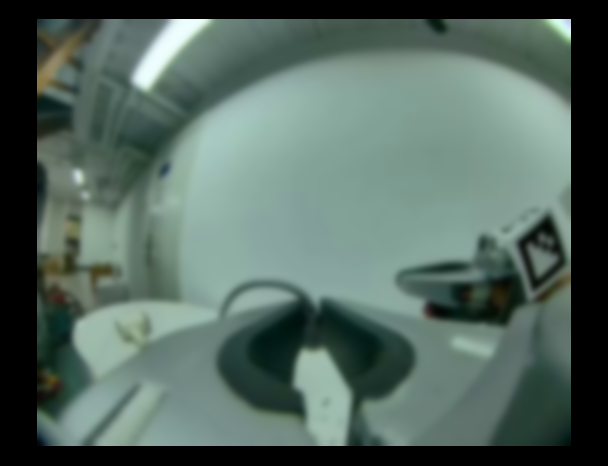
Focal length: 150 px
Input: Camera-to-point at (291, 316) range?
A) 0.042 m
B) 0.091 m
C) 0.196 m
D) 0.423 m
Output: B)
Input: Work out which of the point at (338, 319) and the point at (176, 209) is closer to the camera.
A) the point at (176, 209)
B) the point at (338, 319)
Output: B)
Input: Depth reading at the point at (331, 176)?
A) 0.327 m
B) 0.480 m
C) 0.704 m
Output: B)
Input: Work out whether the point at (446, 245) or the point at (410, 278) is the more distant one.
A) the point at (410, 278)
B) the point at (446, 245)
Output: B)
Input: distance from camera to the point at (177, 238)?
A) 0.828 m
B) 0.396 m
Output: A)
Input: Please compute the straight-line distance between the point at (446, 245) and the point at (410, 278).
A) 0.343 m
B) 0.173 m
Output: A)
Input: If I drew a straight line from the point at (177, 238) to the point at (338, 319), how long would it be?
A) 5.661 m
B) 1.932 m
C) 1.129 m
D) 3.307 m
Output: C)
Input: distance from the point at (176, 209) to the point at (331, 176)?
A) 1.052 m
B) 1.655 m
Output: A)
